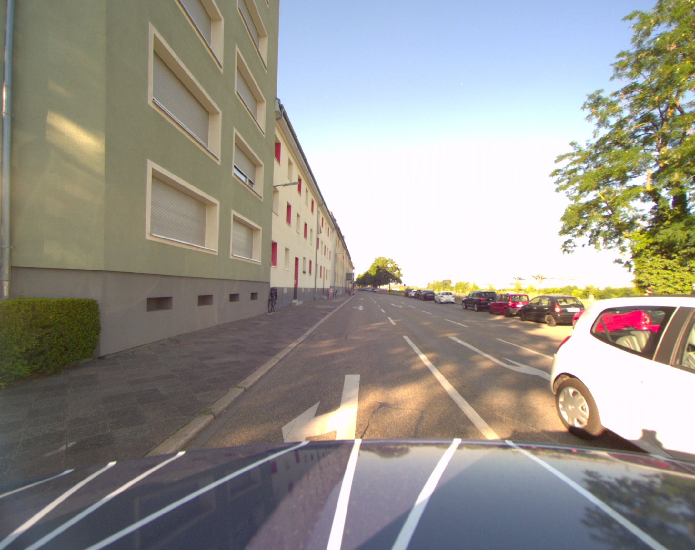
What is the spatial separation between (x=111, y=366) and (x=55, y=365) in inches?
41.9

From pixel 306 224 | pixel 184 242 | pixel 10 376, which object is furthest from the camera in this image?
pixel 306 224

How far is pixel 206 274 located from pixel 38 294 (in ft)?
13.4

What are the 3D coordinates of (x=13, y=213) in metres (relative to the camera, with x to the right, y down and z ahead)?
(-5.29, -0.95, 4.94)

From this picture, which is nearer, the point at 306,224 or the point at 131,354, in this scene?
the point at 131,354

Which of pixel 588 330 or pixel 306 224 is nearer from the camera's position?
pixel 588 330

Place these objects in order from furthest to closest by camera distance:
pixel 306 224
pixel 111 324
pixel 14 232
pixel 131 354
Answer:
1. pixel 306 224
2. pixel 131 354
3. pixel 111 324
4. pixel 14 232

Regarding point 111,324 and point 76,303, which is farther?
point 111,324

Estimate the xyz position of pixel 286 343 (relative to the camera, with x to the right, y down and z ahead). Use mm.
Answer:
(-1782, 2001, 8537)

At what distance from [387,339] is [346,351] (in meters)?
1.96

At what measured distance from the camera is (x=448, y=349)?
25.0 ft

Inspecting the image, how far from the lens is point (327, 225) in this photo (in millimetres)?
38720

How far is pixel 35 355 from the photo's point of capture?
425cm

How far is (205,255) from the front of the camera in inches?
354

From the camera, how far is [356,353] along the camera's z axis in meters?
7.23

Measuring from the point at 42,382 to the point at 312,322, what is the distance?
377 inches

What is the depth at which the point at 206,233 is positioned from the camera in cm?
951

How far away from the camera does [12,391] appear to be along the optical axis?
413 centimetres

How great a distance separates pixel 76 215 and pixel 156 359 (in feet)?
9.80

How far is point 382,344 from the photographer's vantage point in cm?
843

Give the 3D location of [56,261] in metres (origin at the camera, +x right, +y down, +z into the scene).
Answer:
(-4.90, -0.22, 5.17)

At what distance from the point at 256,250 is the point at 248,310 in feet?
9.22

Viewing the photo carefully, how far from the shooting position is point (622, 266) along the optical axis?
1784 cm
